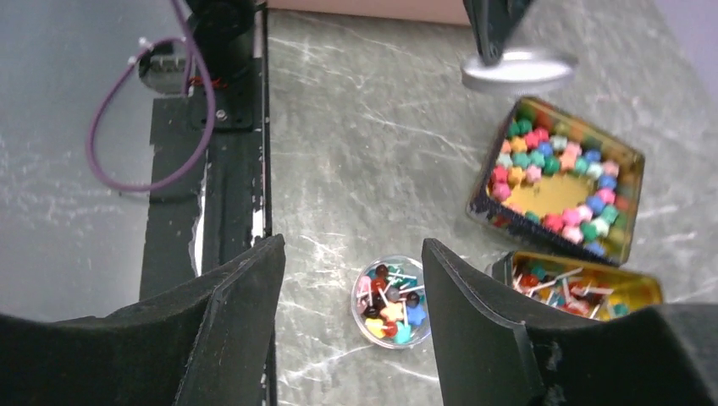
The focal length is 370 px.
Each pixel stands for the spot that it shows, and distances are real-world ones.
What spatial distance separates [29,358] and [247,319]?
0.212ft

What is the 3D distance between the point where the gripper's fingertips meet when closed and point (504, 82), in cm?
20.2

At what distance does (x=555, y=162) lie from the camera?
0.469 m

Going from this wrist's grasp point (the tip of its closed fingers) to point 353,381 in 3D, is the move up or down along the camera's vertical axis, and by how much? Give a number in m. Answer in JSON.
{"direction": "down", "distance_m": 0.154}

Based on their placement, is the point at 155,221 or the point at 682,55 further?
the point at 682,55

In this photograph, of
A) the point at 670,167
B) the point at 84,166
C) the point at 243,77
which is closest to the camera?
the point at 84,166

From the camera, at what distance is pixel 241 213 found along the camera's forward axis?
400 millimetres

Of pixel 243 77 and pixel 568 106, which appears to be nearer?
pixel 243 77

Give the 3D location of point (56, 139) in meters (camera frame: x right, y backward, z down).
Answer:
(-0.341, -0.400, -0.068)

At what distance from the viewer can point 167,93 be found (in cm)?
44.2

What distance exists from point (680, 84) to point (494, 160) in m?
0.435

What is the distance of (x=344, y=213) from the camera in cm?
41.8

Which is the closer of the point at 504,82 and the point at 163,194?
the point at 504,82

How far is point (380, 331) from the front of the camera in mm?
354

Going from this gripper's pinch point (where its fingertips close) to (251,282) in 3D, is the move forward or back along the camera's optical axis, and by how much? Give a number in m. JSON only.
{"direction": "back", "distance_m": 0.044}

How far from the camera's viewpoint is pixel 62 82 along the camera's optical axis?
42.9 cm

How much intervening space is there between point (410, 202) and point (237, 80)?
261 mm

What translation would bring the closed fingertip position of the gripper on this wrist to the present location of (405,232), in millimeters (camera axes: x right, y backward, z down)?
(52, -271, 17)

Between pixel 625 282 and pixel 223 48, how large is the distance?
0.512m

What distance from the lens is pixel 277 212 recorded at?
0.408 metres

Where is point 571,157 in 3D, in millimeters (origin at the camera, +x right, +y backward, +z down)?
(268, -474, -57)

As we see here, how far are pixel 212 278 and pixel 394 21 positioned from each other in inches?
21.67

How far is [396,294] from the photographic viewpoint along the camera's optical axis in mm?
364

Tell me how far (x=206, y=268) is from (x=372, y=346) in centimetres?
18.4

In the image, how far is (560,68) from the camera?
0.276 meters

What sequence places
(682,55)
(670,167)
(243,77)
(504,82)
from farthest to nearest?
(682,55), (670,167), (243,77), (504,82)

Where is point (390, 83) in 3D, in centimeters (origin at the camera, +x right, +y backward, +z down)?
(3.5, -50.5, -16.3)
